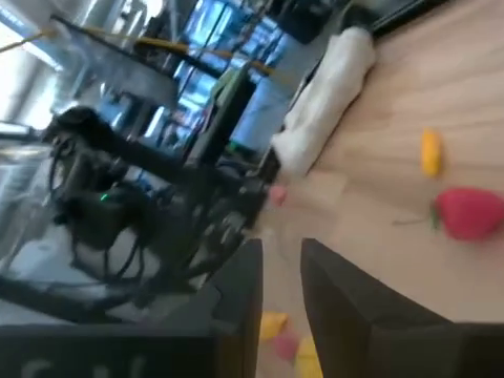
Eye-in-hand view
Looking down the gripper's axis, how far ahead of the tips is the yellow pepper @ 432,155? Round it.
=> Around 21 centimetres
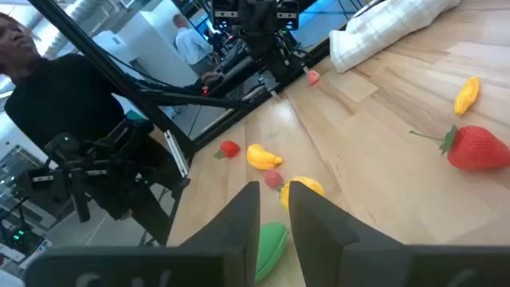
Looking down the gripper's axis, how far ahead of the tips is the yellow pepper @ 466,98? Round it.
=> Around 18 centimetres
